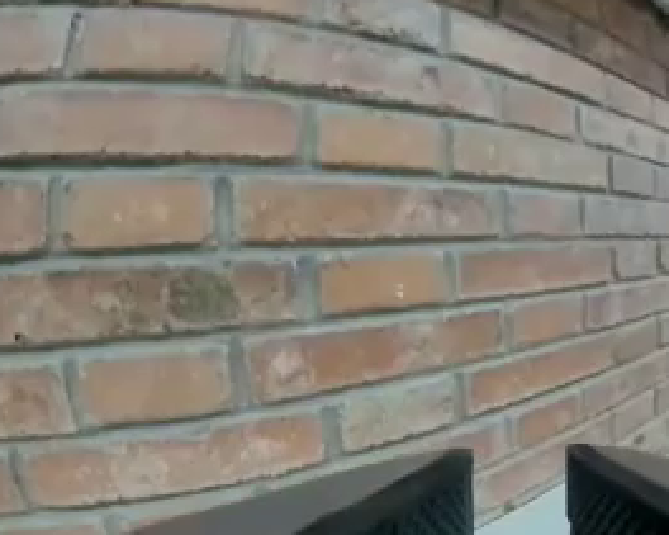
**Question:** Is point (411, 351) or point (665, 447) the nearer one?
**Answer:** point (411, 351)

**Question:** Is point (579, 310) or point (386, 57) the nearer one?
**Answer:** point (386, 57)

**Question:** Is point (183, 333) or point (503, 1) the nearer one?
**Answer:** point (183, 333)

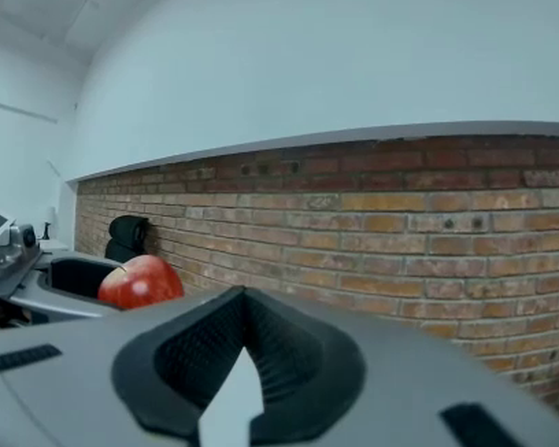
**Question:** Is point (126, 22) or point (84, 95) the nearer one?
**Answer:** point (126, 22)

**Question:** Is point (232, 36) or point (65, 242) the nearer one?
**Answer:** point (232, 36)

